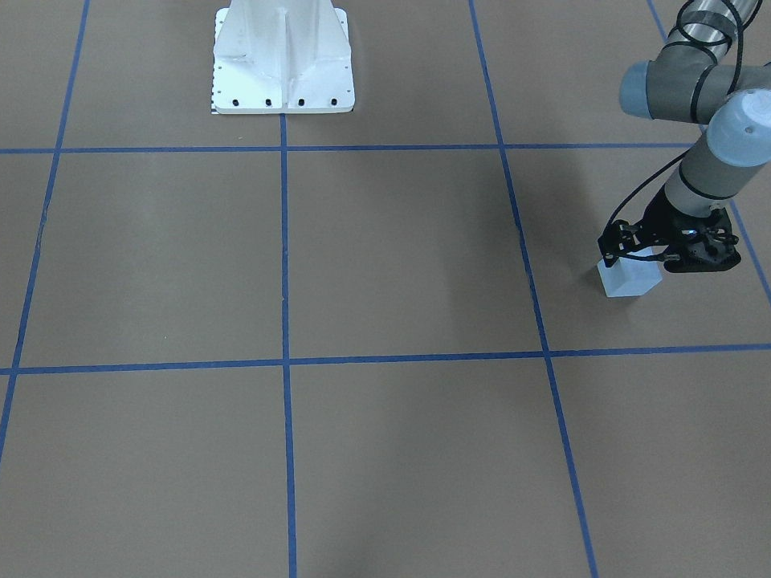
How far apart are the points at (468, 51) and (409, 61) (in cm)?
12.6
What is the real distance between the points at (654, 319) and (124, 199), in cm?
89.4
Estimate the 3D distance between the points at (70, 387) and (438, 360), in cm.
54.6
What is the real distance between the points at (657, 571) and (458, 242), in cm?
54.3
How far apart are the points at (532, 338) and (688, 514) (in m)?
0.31
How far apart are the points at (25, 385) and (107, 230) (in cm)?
27.3
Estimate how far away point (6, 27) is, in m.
1.08
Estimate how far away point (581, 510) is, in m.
0.76
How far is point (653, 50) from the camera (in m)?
1.14
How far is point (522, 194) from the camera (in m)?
0.98
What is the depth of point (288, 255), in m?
0.91
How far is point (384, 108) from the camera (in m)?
1.05
